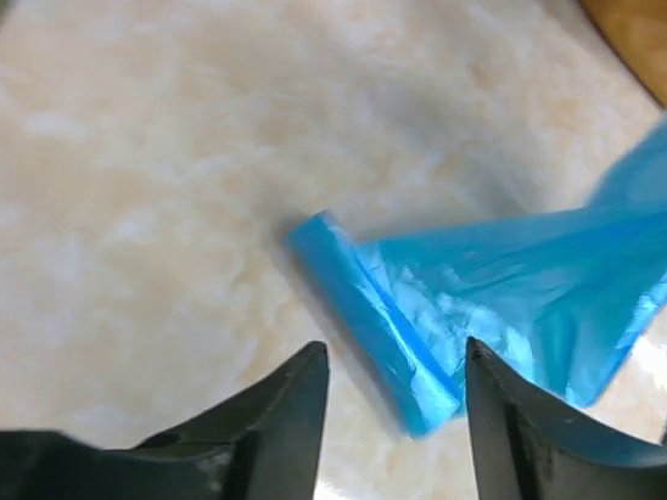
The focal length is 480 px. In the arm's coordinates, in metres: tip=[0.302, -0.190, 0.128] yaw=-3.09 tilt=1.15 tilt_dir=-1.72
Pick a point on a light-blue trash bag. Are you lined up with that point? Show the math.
Light-blue trash bag: pixel (560, 290)
Going straight down, the gripper lands at: (312, 373)
Offset right in the picture: about 0.113 m
Offset up in the picture: about 0.042 m
Picture right, in the arm's axes = (cos(yaw), sin(yaw)) = (cos(-3.09), sin(-3.09)) = (-0.999, -0.052)
Picture up, in the arm's axes = (-sin(yaw), cos(yaw)) = (0.052, -0.999)
Move = offset right * picture right + offset up * picture up = 0.113 * (-0.999, -0.052) + 0.042 * (0.052, -0.999) = (-0.111, -0.048) m
Target = tip + move = (0.302, -0.190) + (-0.111, -0.048) = (0.191, -0.238) m
Length of the move = sqrt((-0.111)^2 + (-0.048)^2) = 0.121 m
Lined up (within 0.02 m)? 0.121 >= 0.02, so no
